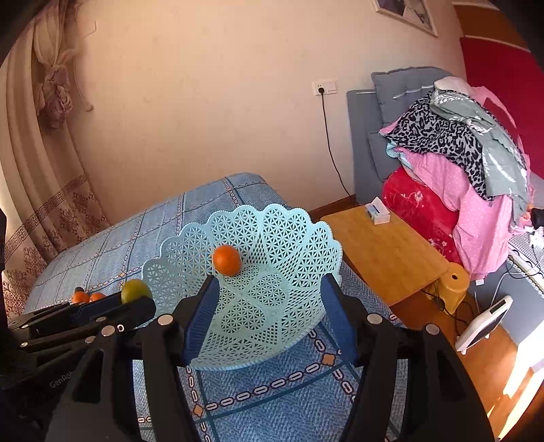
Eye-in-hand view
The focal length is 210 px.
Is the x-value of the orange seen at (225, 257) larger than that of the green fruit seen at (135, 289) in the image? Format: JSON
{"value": "yes"}
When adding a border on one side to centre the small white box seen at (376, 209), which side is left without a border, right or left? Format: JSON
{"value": "left"}
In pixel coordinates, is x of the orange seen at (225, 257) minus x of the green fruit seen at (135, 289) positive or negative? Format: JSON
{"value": "positive"}
